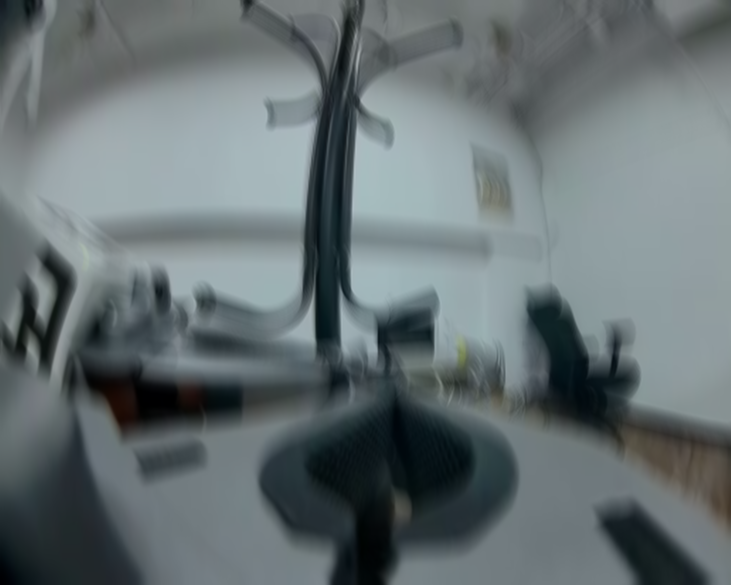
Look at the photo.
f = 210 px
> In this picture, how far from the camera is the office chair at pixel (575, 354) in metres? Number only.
0.950
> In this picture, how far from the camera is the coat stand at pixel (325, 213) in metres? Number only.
0.250
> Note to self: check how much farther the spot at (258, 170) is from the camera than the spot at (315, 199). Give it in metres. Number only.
0.892
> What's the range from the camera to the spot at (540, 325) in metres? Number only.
1.346
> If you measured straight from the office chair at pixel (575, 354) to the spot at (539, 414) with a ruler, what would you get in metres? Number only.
0.703
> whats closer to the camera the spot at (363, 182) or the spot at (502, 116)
spot at (363, 182)
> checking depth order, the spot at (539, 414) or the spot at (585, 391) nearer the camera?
spot at (585, 391)
